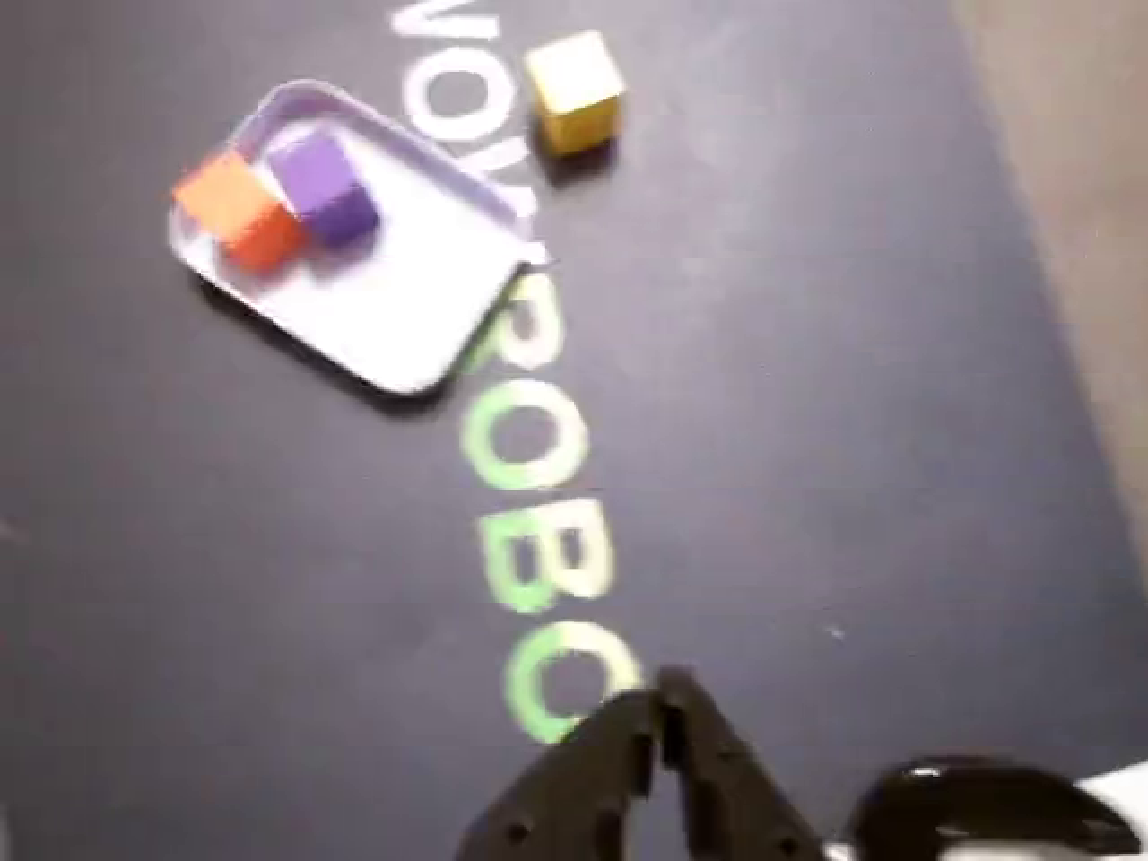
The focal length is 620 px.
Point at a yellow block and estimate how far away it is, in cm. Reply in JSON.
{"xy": [576, 79], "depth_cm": 21.6}
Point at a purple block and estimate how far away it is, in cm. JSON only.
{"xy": [329, 198], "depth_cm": 19.8}
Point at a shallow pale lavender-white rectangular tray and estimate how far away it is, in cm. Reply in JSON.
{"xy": [391, 305], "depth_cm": 21.9}
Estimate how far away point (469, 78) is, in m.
0.232
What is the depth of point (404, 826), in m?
0.201
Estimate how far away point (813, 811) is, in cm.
21.0
